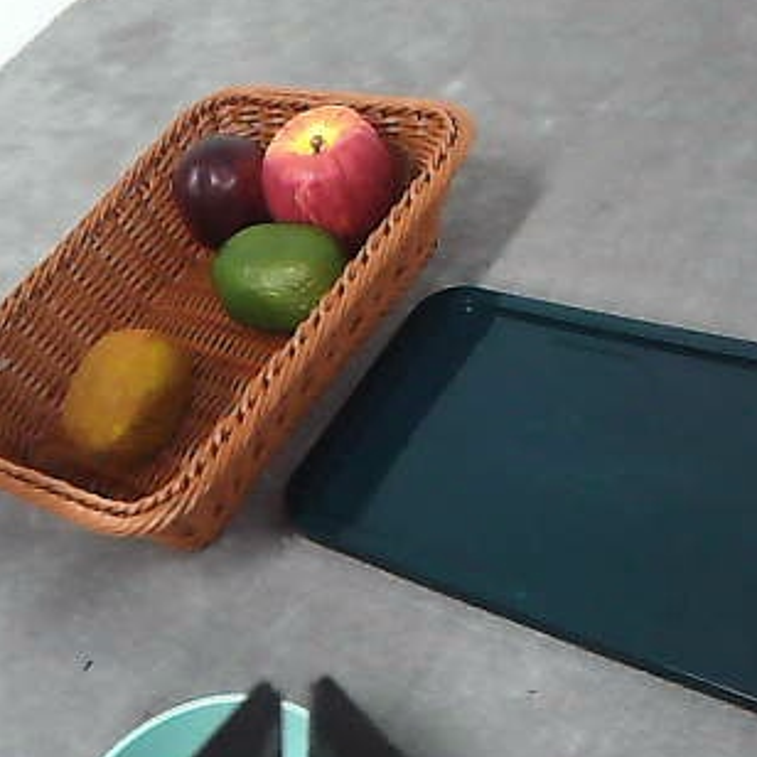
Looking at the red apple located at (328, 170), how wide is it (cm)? 7.0
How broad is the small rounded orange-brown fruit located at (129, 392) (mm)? 55
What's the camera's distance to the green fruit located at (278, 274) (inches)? 21.2
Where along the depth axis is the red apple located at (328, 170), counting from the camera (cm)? 55.1
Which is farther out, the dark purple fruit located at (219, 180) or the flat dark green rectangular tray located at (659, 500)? dark purple fruit
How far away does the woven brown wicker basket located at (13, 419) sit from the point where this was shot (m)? 0.590
